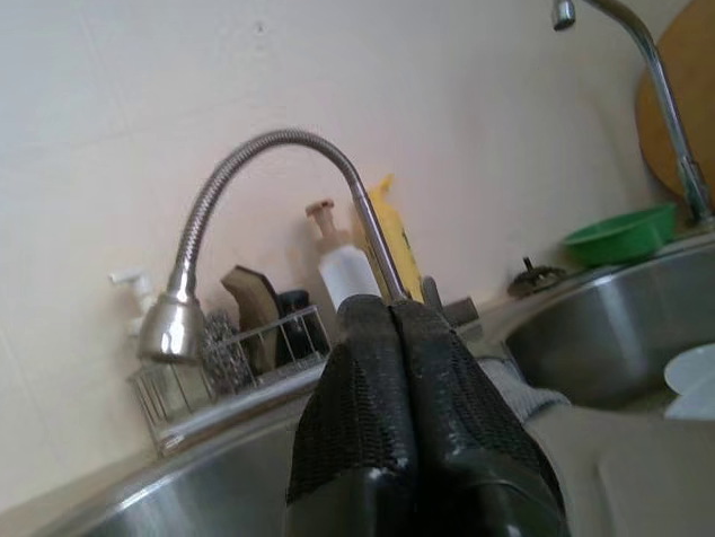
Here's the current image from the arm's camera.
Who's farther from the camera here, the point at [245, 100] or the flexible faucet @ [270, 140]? It would be the point at [245, 100].
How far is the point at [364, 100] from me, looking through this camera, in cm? 56.9 cm, roughly.
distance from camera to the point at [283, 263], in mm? The camera is 530 mm from the point at [283, 263].
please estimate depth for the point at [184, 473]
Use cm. Approximately 40.4 cm.
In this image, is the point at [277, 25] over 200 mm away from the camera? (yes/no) Yes.
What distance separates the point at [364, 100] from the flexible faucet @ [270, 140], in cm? Somewhere around 22.9 cm.
